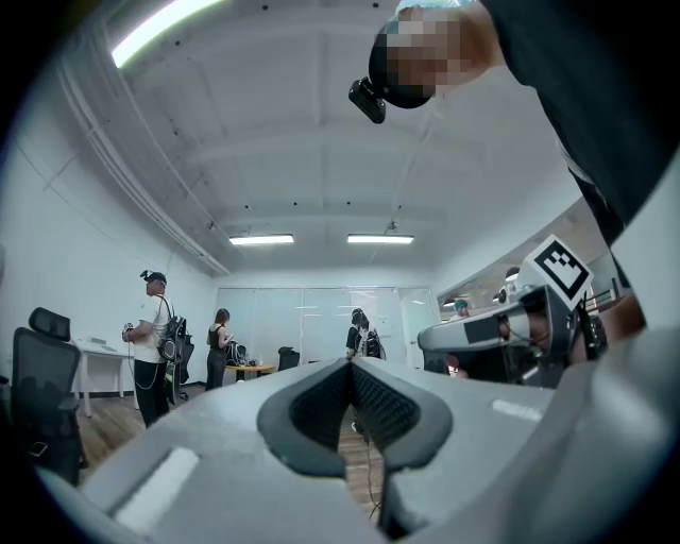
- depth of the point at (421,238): 3.77 m
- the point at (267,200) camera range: 2.81 m
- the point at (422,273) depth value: 3.80 m
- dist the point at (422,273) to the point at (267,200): 3.89 m
